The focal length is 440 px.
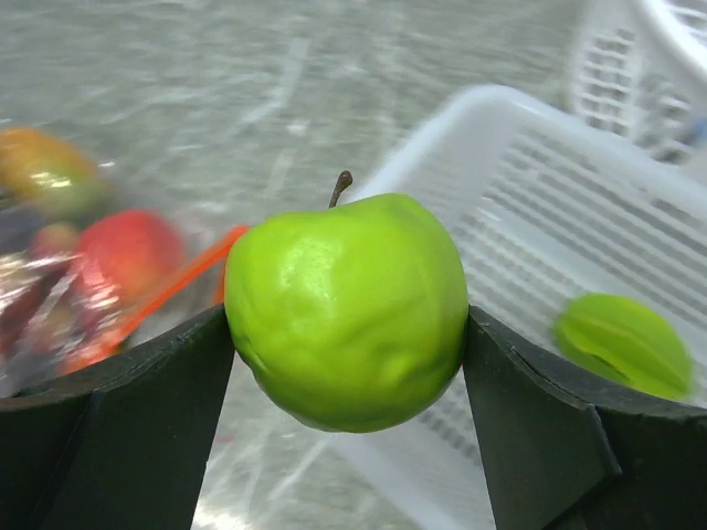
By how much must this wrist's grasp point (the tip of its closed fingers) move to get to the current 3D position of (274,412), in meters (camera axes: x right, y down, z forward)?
(-0.061, 0.095, 0.179)

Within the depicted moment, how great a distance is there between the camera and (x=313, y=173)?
40.9cm

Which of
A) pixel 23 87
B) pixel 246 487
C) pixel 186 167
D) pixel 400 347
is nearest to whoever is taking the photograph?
pixel 400 347

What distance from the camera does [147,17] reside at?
0.495 m

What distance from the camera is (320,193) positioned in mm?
401

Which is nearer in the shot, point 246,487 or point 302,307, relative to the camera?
point 302,307

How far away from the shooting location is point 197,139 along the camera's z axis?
0.427 metres

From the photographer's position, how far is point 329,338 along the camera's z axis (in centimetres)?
11.2

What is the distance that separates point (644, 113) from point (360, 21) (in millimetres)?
312

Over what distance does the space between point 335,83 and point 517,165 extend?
0.711ft

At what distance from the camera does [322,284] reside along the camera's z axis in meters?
0.113

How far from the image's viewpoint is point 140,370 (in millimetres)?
88

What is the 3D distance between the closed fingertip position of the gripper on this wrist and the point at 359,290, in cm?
3.8

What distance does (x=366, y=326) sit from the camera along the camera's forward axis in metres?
0.113

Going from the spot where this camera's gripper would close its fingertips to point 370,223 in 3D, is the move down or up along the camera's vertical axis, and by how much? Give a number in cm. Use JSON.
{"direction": "up", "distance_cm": 3.0}

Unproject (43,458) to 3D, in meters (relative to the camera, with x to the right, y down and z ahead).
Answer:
(-0.045, 0.028, 0.061)

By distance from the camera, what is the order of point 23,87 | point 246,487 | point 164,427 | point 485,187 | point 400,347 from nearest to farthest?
1. point 164,427
2. point 400,347
3. point 246,487
4. point 485,187
5. point 23,87

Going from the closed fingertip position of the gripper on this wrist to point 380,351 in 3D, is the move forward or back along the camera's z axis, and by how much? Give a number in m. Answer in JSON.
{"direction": "back", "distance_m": 0.034}

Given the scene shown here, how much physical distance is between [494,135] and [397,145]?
4.62 inches

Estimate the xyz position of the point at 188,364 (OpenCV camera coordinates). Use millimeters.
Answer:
(-44, 26, 109)

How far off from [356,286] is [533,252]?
0.982 ft

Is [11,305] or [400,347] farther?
[11,305]

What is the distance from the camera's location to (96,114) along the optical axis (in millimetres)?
441

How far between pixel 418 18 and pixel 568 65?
0.172 meters

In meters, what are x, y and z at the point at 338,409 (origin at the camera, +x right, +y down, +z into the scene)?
(-0.006, 0.040, 0.118)

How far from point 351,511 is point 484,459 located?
22.0 cm

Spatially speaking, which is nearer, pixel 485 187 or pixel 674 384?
pixel 674 384
